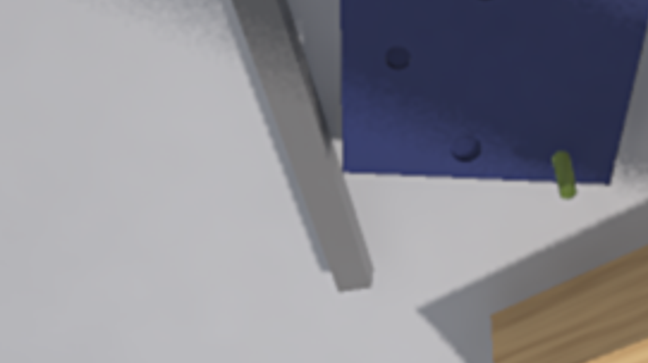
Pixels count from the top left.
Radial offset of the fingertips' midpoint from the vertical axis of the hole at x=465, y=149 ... 2 inches
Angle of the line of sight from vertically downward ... 34°
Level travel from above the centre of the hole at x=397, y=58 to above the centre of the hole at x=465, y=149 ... 2 inches
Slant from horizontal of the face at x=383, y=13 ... 0°
